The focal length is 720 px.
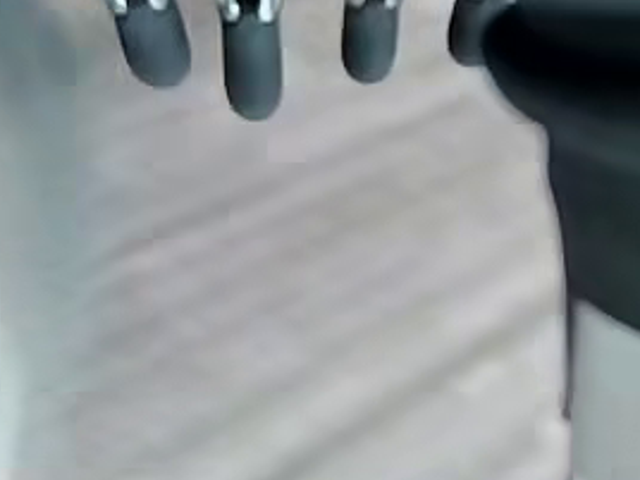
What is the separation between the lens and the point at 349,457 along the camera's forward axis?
2.090 ft

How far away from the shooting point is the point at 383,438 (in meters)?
0.654

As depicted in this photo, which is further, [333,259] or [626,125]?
[333,259]

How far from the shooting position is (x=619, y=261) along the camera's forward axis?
6.5 cm

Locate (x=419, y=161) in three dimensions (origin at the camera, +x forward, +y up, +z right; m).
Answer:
(0.657, 0.074, 0.090)

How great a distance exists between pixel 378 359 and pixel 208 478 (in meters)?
0.178

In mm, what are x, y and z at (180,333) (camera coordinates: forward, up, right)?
(554, -69, -107)

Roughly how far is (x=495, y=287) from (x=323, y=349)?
0.199 metres

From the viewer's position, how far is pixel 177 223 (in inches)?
21.54

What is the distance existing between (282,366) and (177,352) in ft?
0.304

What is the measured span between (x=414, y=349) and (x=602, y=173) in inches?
24.26

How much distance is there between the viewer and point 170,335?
55.0 cm

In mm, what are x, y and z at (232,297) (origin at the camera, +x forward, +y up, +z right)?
(574, -44, -69)

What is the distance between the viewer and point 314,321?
2.010 ft

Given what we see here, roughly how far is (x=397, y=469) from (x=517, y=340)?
0.179 metres

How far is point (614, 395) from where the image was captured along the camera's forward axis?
0.073 meters

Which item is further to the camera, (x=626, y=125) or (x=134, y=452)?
(x=134, y=452)

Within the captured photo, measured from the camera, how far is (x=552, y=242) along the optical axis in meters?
0.744

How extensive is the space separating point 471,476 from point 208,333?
1.038 feet

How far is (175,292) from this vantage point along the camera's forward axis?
0.551 meters
